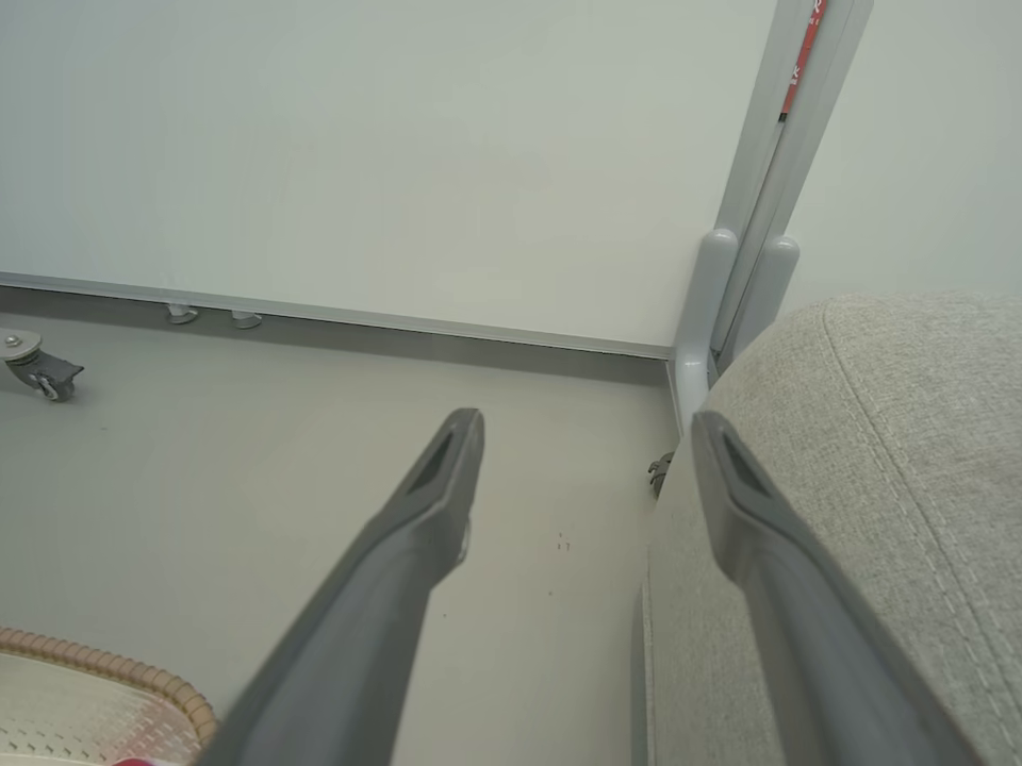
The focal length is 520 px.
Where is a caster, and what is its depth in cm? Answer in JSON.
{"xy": [45, 373], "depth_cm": 53.9}
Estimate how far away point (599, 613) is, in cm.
45.1
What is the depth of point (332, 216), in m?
0.561
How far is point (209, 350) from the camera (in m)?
0.664
